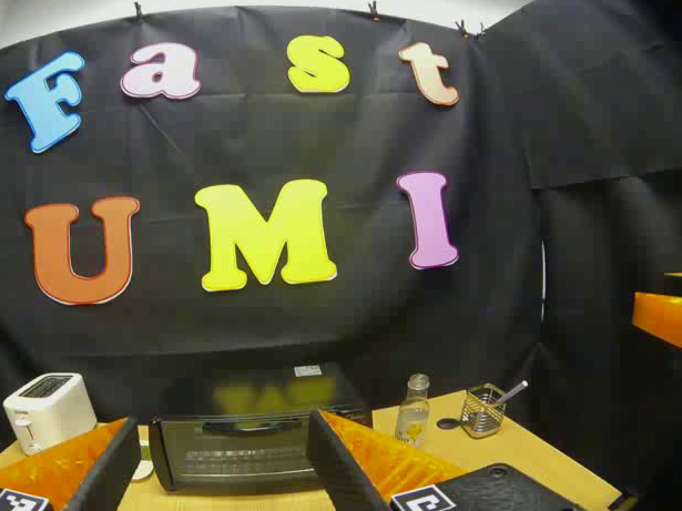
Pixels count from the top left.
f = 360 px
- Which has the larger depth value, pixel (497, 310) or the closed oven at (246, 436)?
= pixel (497, 310)
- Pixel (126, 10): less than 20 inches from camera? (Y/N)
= N
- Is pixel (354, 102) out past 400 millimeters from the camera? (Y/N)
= Y
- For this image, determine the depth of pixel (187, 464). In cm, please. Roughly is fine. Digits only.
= 40
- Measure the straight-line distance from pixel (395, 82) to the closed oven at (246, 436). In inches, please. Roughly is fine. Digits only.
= 44
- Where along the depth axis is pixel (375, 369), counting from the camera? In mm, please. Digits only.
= 880
